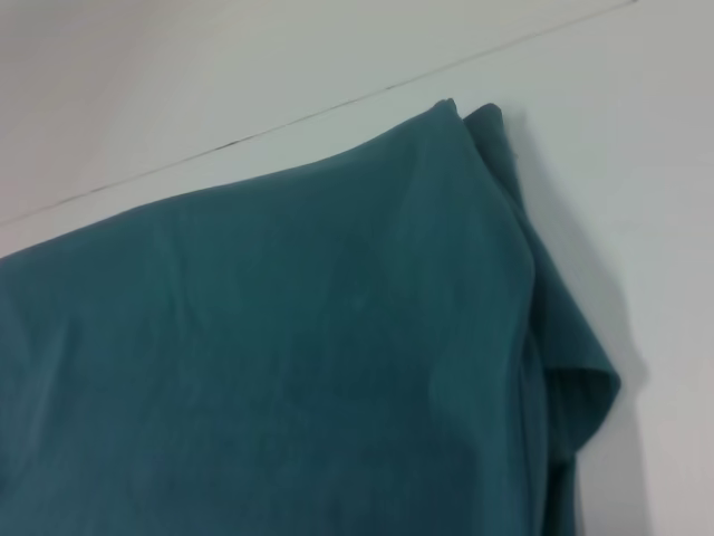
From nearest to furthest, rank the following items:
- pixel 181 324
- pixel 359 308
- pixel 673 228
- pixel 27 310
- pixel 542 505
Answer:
pixel 542 505, pixel 673 228, pixel 359 308, pixel 181 324, pixel 27 310

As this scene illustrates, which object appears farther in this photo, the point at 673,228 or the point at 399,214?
the point at 399,214

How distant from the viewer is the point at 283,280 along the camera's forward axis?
0.33 metres

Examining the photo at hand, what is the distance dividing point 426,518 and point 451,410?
0.128 feet

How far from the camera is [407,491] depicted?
24.2cm

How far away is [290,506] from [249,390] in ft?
0.20

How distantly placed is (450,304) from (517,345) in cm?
3.9

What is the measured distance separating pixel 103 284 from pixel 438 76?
227 mm

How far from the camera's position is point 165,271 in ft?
1.23

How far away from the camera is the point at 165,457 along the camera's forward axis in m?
0.30

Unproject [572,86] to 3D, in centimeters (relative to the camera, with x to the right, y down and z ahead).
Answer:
(9.9, -8.8, 32.4)

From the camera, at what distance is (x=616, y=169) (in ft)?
0.93

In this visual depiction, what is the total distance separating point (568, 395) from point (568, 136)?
0.13m

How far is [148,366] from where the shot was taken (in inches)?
13.51

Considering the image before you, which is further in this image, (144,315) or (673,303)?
(144,315)

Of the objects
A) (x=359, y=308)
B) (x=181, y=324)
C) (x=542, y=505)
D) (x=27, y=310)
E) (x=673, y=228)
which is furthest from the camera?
(x=27, y=310)

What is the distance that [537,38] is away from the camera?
357 millimetres

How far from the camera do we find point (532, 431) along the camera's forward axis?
22.9 centimetres

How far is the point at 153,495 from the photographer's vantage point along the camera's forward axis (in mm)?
293

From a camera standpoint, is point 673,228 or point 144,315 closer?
point 673,228

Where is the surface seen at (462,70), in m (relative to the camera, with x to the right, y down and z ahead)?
(0.054, -0.109, 0.370)

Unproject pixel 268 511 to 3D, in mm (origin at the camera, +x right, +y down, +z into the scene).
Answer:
(-37, 93, 262)

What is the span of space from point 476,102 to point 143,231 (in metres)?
0.21
